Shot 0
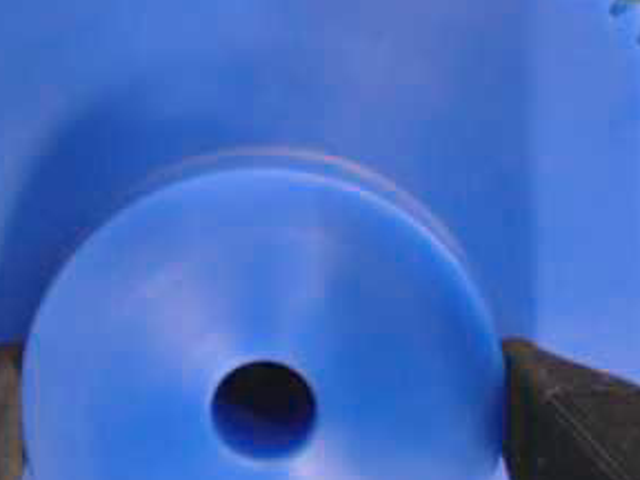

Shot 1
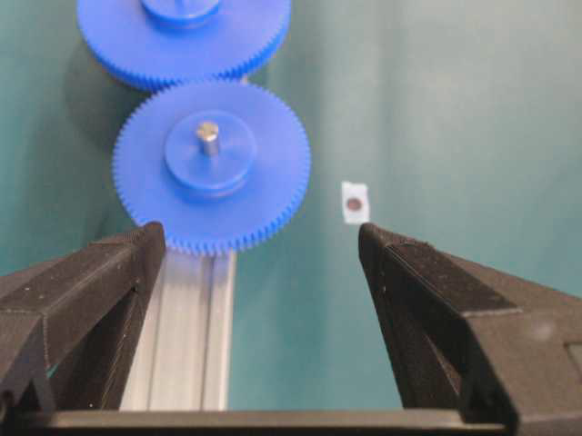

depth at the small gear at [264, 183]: 14 inches
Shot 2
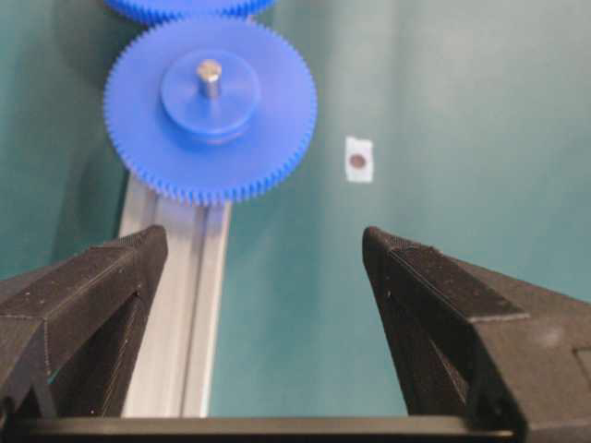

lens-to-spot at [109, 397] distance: 5 inches
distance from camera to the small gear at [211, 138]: 13 inches
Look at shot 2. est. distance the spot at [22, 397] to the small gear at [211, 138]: 10 inches
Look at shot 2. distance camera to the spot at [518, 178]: 16 inches
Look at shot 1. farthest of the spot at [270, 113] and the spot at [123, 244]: the spot at [270, 113]
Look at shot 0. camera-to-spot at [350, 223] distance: 6 inches
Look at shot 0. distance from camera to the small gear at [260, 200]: 6 inches
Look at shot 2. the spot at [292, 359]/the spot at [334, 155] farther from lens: the spot at [334, 155]
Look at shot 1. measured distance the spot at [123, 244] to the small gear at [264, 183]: 9 inches
